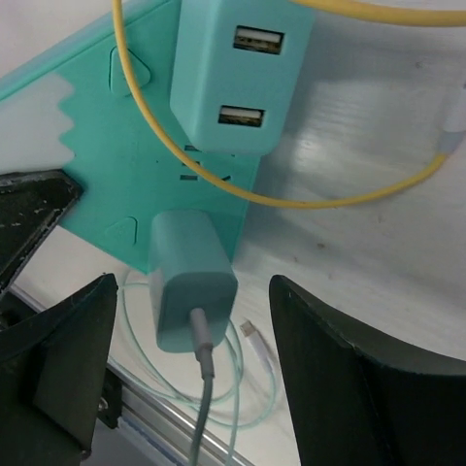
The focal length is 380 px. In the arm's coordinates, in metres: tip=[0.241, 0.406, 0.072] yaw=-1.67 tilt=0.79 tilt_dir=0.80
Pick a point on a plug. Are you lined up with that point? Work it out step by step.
Plug: at (241, 48)
Where the gripper would land if it went straight down: (192, 284)
Gap right in the image ≈ 0.026 m
Gap up in the image ≈ 0.082 m
Image right, in the arm's axes = (cos(yaw), sin(yaw)) = (cos(-1.67), sin(-1.67)) = (-0.099, -0.995)
Image up, in the arm's axes = (-sin(yaw), cos(yaw)) = (0.995, -0.099)
Move = gap right · image right + gap up · image up = 0.026 · (-0.099, -0.995) + 0.082 · (0.995, -0.099) = (0.079, -0.034) m
Target = tip + move = (0.241, 0.406) + (0.079, -0.034) = (0.320, 0.372) m
Distance to move = √(0.079² + (-0.034)²) = 0.086 m
Lined up (within 0.02 m)? 0.086 ≥ 0.02, so no
